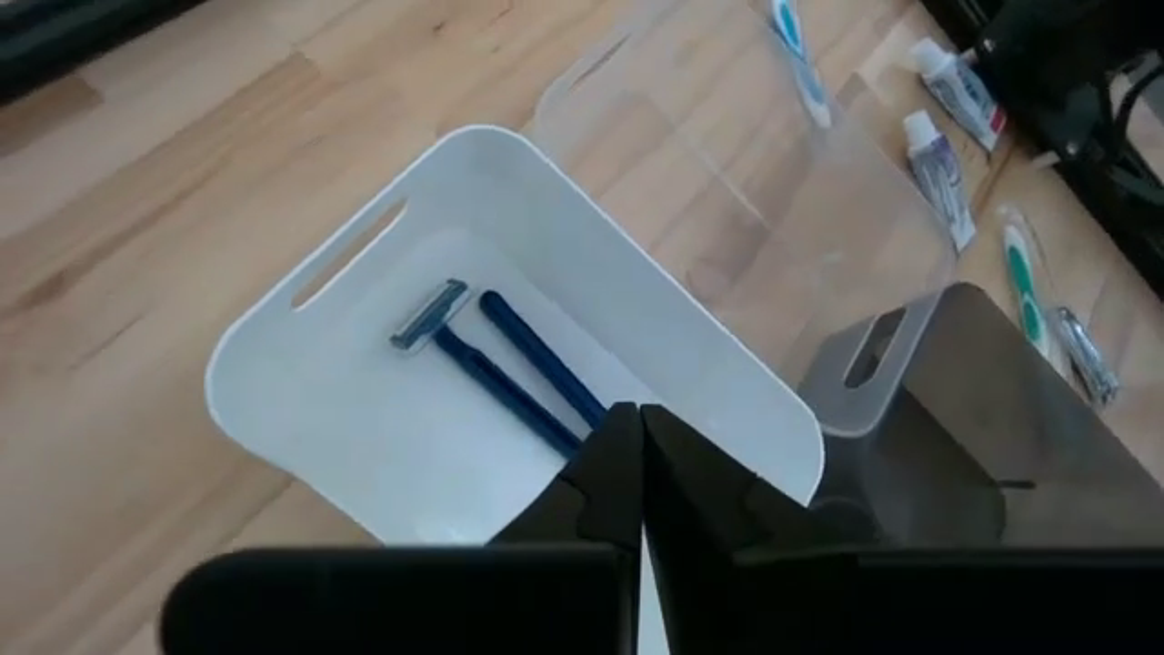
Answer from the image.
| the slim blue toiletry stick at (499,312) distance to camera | 271 millimeters |
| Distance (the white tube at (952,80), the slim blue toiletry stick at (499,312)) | 389 millimeters |
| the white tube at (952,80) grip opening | 33 millimeters |
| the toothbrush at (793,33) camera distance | 390 millimeters |
